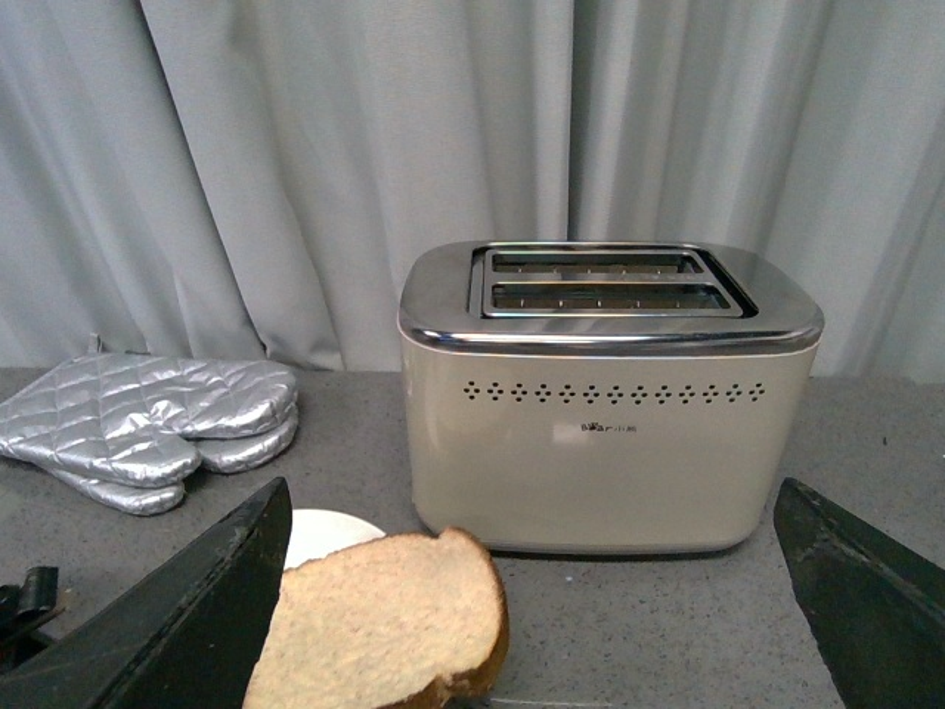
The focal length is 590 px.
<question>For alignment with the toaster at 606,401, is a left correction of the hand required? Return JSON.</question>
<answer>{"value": false}</answer>
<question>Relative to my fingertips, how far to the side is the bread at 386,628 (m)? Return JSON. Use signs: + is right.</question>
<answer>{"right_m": -0.052}</answer>
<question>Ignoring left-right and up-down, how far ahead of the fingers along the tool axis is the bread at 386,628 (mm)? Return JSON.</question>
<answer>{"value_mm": 110}</answer>
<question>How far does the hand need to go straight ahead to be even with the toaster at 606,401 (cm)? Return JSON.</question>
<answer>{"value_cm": 20.1}</answer>
